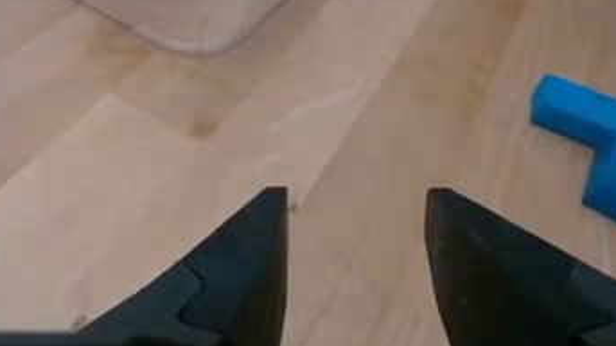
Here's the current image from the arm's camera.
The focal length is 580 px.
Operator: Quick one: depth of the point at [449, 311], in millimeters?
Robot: 95 mm, roughly.
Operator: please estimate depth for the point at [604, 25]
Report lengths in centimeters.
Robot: It's about 34.4 cm away.
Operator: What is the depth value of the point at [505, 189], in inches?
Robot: Looks like 10.0 in.
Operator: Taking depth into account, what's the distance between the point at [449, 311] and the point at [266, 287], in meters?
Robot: Looks like 0.031 m.
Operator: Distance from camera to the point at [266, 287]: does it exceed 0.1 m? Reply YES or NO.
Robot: NO.
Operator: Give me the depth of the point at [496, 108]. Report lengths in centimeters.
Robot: Maybe 28.3 cm.
